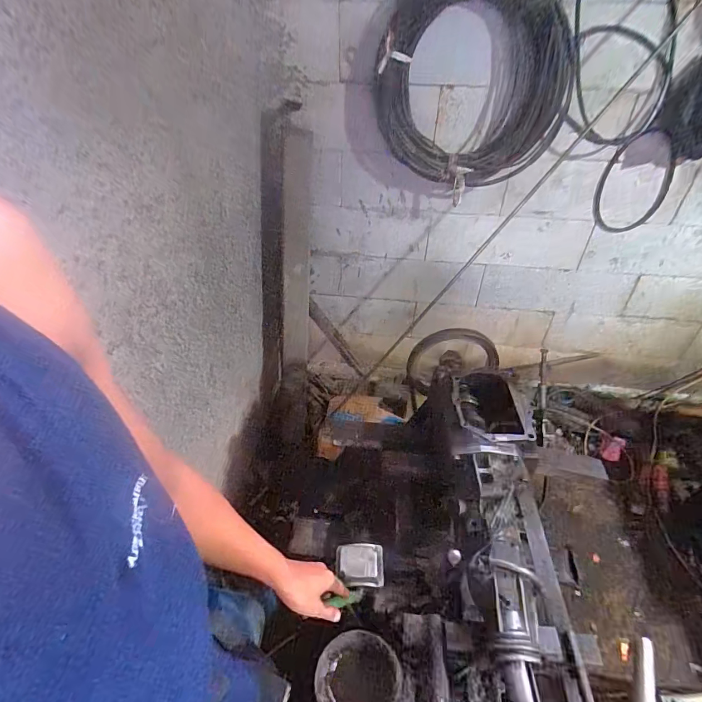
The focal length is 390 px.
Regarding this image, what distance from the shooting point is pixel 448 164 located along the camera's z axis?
1.283 m

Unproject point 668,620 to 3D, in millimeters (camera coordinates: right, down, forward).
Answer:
(998, 848, 1224)

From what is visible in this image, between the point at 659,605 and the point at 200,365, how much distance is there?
1647mm

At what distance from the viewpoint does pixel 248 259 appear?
4.640 feet

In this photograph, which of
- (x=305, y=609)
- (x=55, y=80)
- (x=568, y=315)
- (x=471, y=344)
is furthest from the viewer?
(x=568, y=315)

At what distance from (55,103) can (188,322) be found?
536 millimetres

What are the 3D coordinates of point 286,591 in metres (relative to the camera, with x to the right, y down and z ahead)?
(-0.088, 0.330, 0.534)

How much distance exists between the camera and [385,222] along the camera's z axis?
4.925 feet

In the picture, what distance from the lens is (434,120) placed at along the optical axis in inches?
52.88

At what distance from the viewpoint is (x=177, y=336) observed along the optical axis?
3.272ft

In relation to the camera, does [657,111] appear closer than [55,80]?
No

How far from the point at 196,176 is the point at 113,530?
3.266ft

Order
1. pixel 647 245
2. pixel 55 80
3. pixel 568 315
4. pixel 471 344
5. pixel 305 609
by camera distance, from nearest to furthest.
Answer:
pixel 305 609 < pixel 55 80 < pixel 471 344 < pixel 647 245 < pixel 568 315

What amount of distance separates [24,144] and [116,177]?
181mm

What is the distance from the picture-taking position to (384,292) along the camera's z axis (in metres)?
1.700

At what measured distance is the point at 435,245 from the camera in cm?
149.0

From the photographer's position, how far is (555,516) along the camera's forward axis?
139.4cm

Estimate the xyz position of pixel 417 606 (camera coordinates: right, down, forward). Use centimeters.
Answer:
(11.5, 44.7, 68.2)

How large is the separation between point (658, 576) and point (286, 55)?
84.37 inches

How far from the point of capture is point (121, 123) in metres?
0.746

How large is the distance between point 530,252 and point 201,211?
3.885 ft

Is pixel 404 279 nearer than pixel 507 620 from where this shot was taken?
No

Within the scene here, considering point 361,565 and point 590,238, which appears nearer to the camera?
point 361,565
